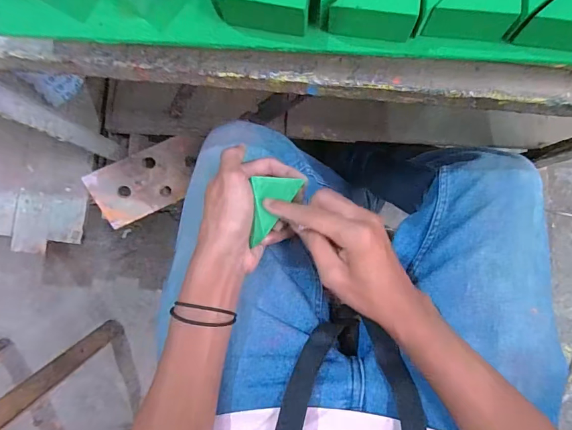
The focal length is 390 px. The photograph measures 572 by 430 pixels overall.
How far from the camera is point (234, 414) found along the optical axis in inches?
12.63

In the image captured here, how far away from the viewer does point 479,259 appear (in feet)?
1.194

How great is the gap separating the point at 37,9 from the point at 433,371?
38.5 centimetres

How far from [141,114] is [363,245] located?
465 mm

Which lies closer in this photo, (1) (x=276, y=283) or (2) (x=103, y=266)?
(1) (x=276, y=283)

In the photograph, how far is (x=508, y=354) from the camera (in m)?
0.319

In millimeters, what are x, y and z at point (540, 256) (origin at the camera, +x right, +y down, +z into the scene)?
(266, 43, 369)

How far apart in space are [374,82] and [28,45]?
0.273m

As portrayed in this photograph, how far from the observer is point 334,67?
310 mm

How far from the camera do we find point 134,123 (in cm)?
62.4

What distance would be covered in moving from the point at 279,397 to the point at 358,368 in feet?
0.241

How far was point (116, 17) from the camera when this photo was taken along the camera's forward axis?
28.8 centimetres

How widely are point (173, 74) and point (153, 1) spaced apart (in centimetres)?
5.9

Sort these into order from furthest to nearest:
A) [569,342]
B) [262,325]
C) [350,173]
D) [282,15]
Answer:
[569,342], [350,173], [262,325], [282,15]

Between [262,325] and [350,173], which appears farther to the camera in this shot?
[350,173]

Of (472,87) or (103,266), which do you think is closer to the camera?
(472,87)

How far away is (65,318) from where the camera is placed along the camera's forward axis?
969 millimetres

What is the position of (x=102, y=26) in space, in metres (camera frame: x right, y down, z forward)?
(-0.124, -0.129, 0.288)

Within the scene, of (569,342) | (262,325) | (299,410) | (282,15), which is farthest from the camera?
(569,342)

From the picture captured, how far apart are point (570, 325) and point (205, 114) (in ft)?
3.099

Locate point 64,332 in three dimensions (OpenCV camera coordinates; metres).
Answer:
(-0.504, 0.274, 0.966)

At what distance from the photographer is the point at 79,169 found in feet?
2.122

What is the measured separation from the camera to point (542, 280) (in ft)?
1.181
